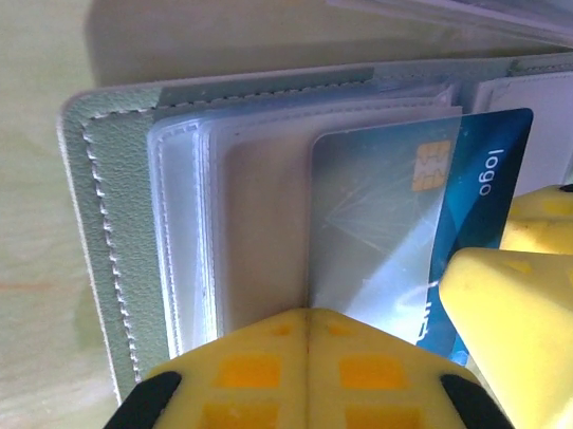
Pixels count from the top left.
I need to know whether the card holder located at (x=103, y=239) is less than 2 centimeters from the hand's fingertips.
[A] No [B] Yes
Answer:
[A] No
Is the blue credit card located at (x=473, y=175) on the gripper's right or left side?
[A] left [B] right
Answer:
[B] right
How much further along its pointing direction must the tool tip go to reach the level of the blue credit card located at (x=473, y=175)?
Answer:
1.3 centimeters
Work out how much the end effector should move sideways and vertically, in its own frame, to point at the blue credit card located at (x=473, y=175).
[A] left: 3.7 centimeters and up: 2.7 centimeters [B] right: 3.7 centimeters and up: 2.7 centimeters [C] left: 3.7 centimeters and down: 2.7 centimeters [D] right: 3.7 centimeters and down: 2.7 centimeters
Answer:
[B] right: 3.7 centimeters and up: 2.7 centimeters
